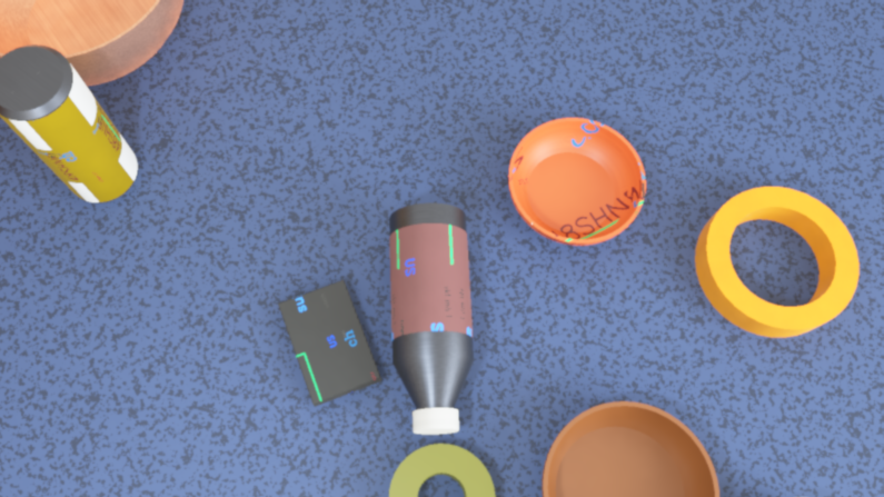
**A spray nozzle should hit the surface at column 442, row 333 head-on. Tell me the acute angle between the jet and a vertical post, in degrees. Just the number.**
11

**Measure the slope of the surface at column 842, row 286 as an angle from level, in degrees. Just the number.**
0

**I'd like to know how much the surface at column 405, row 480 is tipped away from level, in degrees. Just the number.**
0

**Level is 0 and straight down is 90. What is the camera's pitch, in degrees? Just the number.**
70

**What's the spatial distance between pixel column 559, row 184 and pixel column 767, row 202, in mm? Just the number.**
151

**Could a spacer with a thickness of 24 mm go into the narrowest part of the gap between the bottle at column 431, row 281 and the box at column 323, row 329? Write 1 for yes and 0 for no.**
0

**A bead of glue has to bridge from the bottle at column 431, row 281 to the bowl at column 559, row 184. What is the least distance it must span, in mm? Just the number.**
37

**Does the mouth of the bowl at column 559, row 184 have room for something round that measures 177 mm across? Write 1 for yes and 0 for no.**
0

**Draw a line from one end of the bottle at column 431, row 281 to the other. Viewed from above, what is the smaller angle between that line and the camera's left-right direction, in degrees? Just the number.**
88

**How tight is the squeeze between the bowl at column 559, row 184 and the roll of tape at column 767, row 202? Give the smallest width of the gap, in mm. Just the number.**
52

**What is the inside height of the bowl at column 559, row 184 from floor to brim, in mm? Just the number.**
24

